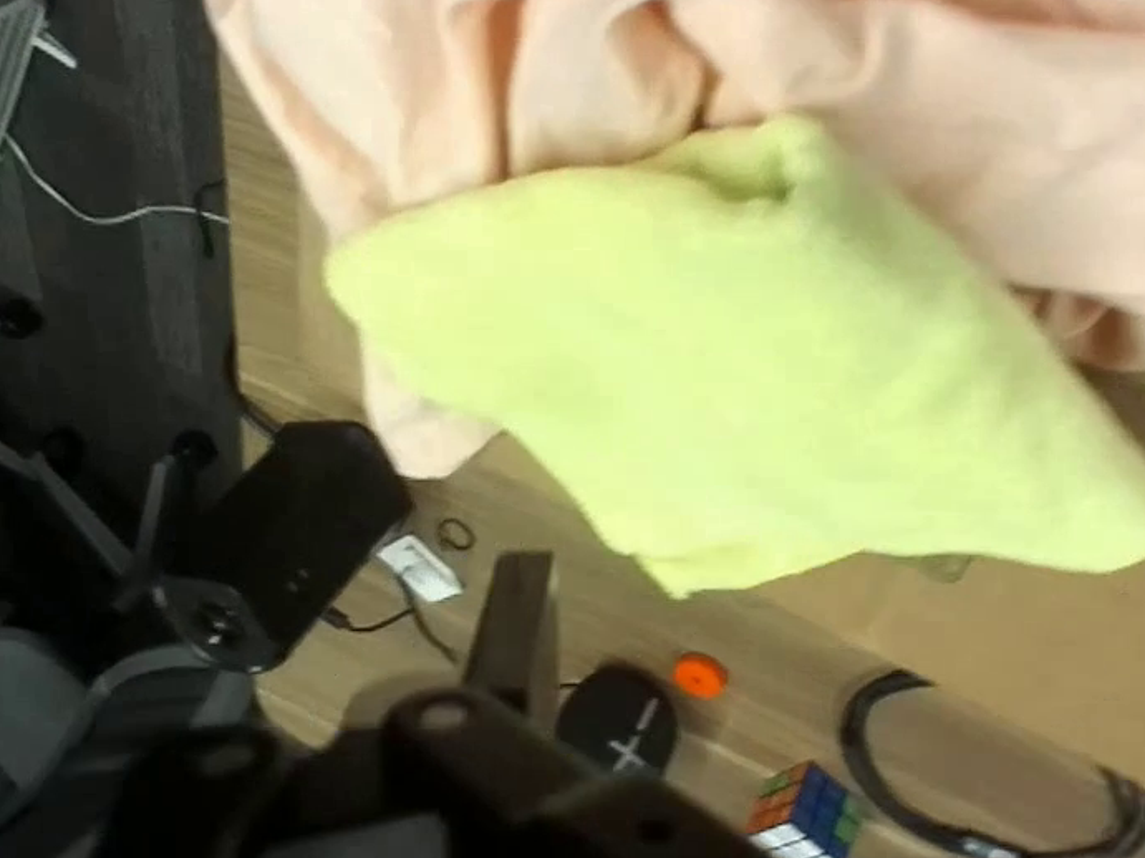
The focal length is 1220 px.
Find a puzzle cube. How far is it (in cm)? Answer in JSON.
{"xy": [804, 822], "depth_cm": 91.3}
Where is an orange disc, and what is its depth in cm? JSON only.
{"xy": [700, 676], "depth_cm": 92.2}
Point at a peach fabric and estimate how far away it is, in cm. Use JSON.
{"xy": [1106, 22], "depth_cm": 23.7}
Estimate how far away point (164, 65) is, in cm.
185.8
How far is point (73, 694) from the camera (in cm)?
216.7
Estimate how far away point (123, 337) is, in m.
2.365
